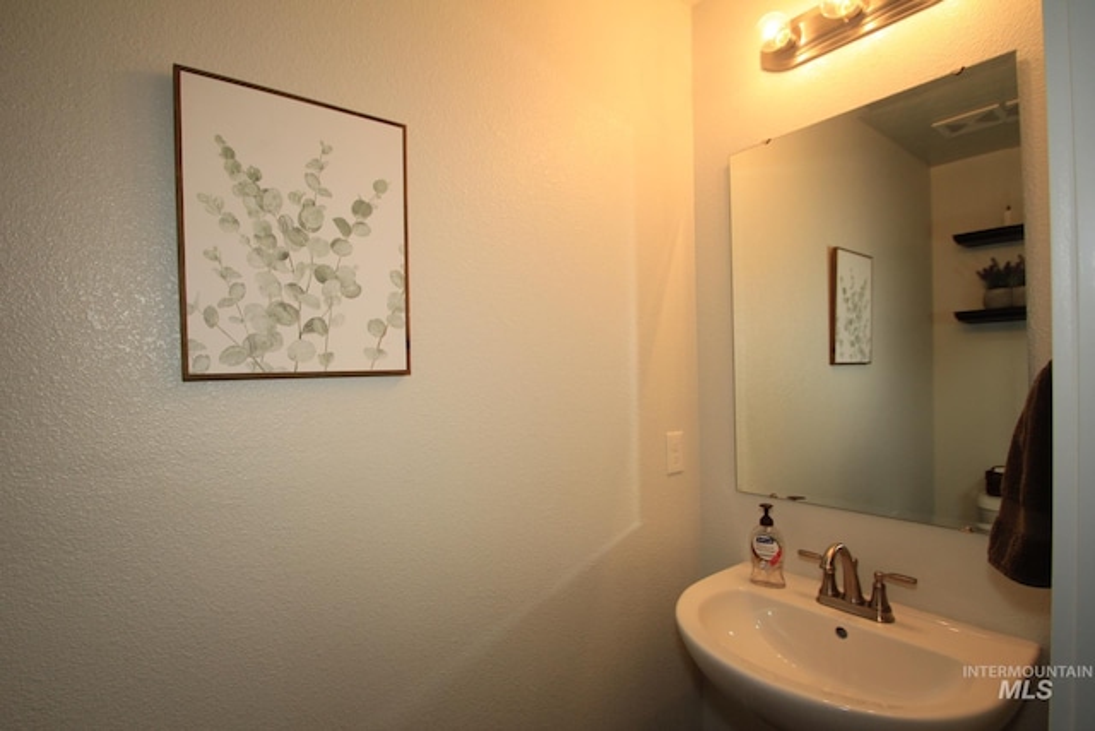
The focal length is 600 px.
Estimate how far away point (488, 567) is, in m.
1.078
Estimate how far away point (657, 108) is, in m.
1.351
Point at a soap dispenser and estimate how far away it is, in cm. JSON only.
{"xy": [767, 552], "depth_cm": 121.2}
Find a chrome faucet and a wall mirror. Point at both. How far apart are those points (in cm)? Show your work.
Chrome faucet: pixel (851, 584), depth ≈ 111.2 cm
Wall mirror: pixel (885, 300), depth ≈ 116.2 cm
Offset in the image plane ≈ 53.9 cm
Depth offset = 116.2 − 111.2 = 5.0 cm
Straight-line distance = √(offset in the image plane² + depth offset²) = √(53.9² + 5.0²) = 54.1 cm
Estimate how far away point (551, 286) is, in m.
1.170
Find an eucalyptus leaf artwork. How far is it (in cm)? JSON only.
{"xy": [288, 233], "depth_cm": 88.7}
